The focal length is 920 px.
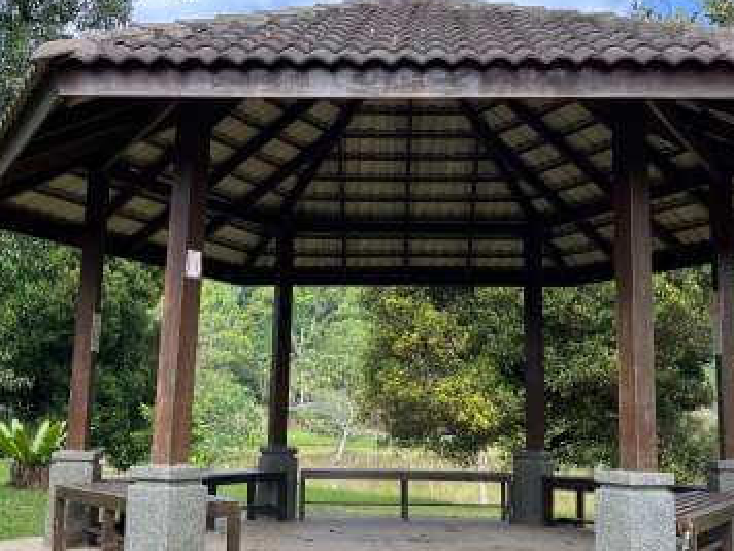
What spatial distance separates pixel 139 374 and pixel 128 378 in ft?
1.00

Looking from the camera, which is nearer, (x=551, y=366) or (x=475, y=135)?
(x=475, y=135)

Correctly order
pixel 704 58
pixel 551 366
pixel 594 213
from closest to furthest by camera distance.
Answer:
1. pixel 704 58
2. pixel 594 213
3. pixel 551 366

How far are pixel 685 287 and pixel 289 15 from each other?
41.2 feet

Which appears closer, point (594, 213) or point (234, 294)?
point (594, 213)

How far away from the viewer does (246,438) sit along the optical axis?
32.6 m

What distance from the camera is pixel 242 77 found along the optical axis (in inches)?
207

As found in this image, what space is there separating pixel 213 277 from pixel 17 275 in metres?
5.64

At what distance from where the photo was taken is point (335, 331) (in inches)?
1669

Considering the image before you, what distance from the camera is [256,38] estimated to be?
571 cm

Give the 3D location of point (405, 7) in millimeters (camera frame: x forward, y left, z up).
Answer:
(7997, -338, 2369)

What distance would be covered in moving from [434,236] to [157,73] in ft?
18.6

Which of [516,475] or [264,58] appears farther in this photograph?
[516,475]

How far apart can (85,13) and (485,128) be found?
10023 mm

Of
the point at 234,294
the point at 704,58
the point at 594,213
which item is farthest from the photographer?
the point at 234,294

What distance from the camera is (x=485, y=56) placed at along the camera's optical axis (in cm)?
508

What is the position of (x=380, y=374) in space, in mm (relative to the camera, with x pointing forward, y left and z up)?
(19048, -280, -2040)

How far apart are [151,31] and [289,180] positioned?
4.30 meters

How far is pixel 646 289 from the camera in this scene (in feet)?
18.9

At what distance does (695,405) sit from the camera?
17772mm

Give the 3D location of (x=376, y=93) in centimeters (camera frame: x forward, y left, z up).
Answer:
(519, -5, 104)

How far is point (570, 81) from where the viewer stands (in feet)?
16.9

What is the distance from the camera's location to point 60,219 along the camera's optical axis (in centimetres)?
920
